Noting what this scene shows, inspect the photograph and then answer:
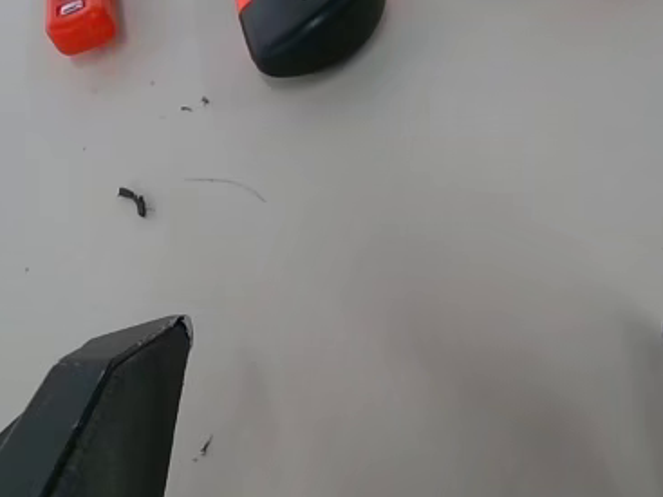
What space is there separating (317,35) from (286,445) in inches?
3.79

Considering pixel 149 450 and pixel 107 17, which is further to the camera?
pixel 107 17

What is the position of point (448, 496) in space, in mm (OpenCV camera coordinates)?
(18, 39, 108)

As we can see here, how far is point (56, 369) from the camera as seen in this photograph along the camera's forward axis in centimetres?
7.6

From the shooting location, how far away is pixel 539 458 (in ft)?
0.35

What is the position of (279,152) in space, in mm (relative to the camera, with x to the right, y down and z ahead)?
(-12, -21, 166)

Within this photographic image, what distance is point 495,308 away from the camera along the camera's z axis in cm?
12.4

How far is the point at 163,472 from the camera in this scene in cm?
8.9

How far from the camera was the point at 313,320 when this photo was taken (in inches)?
5.30

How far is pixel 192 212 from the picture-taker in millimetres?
163

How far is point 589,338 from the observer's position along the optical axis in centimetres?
11.6

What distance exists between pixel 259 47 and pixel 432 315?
0.266 feet

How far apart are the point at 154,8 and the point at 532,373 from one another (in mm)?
154

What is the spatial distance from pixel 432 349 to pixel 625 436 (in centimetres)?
3.5

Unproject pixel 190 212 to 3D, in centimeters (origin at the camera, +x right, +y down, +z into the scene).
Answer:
(-3.1, -0.8, 16.3)

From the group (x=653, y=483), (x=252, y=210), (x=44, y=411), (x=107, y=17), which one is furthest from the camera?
(x=107, y=17)

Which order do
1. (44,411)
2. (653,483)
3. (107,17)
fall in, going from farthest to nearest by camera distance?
(107,17), (653,483), (44,411)

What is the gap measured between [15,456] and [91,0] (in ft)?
0.54

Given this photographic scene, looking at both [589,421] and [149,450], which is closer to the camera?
[149,450]

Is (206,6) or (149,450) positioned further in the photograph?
(206,6)

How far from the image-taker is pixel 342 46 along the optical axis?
0.17m

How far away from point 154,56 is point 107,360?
0.456 ft

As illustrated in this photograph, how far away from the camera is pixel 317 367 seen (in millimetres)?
128
